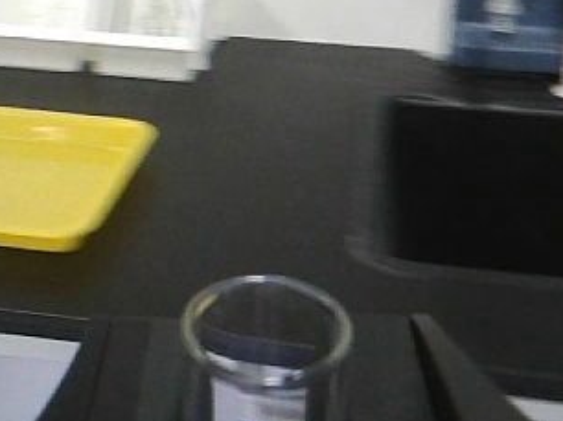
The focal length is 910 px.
**Question:** How far into the scene is the spot at pixel (214, 111), counting from the camera, in inches? Answer in JSON.
**Answer:** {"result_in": 44.4}

**Question:** Please compute the straight-line distance between the spot at pixel (166, 170) and the spot at pixel (214, 111). Use inches. Answer in JSON.
**Answer:** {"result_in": 7.0}

**Question:** At what distance from the camera does the spot at pixel (528, 364) appear, in inches? Answer in JSON.
**Answer:** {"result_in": 28.4}

**Question:** please estimate depth for the spot at pixel (321, 375)
Use inches. Answer in JSON.
**Answer:** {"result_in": 4.1}

**Question:** what depth is the spot at pixel (482, 147) at
Use inches. Answer in JSON.
**Answer:** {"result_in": 47.2}

**Question:** how far apart the spot at pixel (482, 147) and the spot at pixel (321, 375)
Use inches. Answer in JSON.
**Answer:** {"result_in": 44.5}

